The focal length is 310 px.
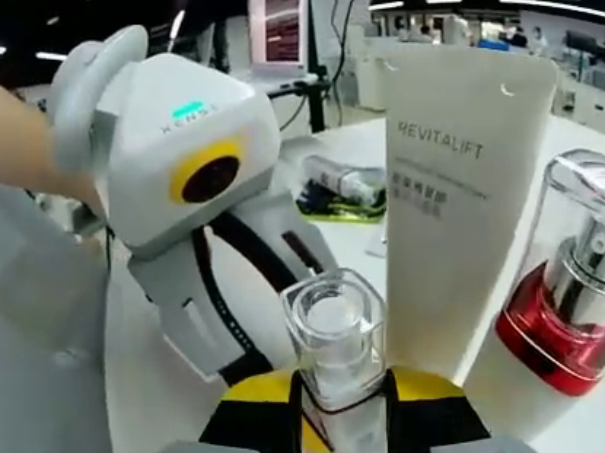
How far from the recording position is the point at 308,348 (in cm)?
8.7

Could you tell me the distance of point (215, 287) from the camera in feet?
0.468

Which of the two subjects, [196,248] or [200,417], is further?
[200,417]

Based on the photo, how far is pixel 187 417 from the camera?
175 millimetres

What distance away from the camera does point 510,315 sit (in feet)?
0.214

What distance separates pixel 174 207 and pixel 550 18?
5.895m

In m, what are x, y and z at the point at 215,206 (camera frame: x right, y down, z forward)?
(-0.036, -0.008, 0.124)

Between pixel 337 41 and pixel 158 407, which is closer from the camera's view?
pixel 158 407

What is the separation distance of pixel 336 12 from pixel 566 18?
541.2cm

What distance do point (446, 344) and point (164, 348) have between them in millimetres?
222

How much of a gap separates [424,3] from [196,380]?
5.859 meters

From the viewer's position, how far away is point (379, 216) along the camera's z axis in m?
0.343

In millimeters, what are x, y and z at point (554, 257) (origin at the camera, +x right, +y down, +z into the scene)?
(58, 7, 54)

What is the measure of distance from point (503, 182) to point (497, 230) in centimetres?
1.5

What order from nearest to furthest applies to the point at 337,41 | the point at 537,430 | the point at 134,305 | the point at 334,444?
1. the point at 537,430
2. the point at 334,444
3. the point at 134,305
4. the point at 337,41

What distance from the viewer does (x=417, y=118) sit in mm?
84

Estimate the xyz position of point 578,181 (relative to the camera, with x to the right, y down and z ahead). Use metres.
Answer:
(0.057, -0.010, 0.045)

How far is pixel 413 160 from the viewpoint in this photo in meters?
0.091

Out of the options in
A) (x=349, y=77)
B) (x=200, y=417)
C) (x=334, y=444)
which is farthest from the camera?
(x=349, y=77)

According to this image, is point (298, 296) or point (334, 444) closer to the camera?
point (298, 296)

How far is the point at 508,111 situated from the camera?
0.188 feet

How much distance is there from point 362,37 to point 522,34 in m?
2.974

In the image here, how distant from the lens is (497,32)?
144.49 inches
